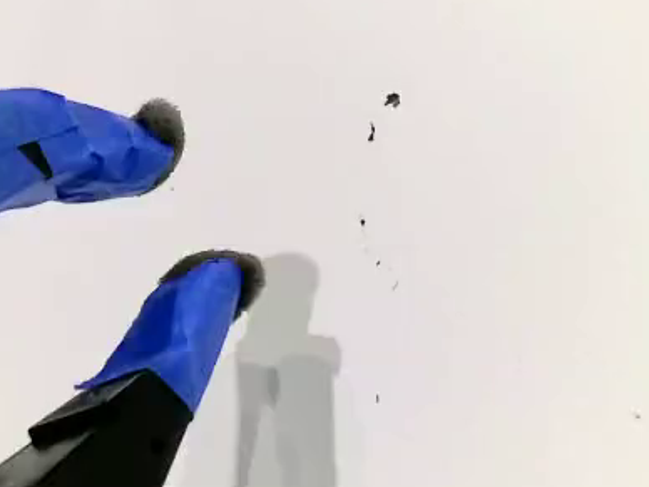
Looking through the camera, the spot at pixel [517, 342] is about 14 centimetres away.
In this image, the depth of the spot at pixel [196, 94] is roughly 20 centimetres.
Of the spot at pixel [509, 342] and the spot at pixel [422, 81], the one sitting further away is the spot at pixel [422, 81].
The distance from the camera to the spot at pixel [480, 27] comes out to 16 centimetres.
